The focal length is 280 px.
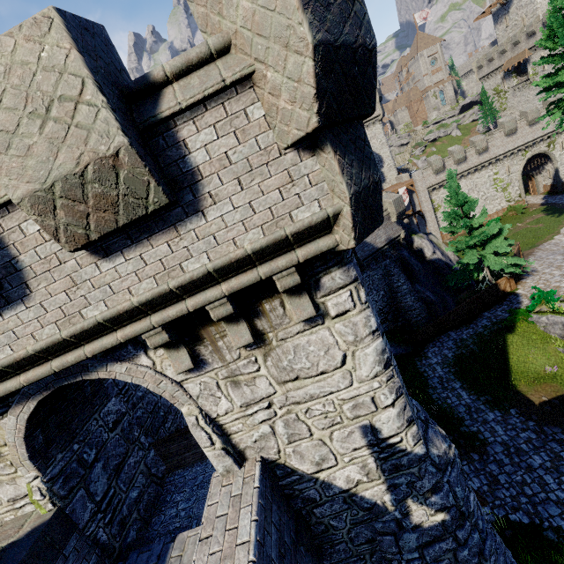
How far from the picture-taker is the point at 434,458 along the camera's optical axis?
529cm

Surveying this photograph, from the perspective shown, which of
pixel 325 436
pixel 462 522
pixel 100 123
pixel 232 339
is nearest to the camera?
pixel 100 123

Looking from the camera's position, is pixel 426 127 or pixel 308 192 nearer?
pixel 308 192

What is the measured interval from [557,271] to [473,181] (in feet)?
78.3

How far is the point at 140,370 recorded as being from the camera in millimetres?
4355

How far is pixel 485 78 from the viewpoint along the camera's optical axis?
192ft

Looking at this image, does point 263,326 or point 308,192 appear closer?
point 308,192

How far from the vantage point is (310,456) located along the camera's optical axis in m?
4.98

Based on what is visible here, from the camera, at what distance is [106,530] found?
5.51 m

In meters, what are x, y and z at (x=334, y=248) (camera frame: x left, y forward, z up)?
(-0.69, 3.69, 0.43)

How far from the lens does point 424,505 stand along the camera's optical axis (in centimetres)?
521

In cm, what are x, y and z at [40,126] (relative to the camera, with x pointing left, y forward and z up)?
(225, 263, 145)

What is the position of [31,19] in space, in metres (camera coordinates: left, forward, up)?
(2.15, 2.41, 2.24)

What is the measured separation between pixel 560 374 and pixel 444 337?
7262mm

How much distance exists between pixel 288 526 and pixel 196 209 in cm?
529

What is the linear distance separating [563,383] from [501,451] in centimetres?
541

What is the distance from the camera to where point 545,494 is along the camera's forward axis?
11312mm

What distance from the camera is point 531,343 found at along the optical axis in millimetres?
17031

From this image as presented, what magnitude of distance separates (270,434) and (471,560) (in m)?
4.79

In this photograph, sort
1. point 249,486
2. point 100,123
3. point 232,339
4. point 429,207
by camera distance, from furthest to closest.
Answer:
point 429,207 > point 249,486 > point 232,339 > point 100,123

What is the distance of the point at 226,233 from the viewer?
135 inches

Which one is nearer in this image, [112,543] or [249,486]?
[249,486]

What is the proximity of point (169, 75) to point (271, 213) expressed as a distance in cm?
179
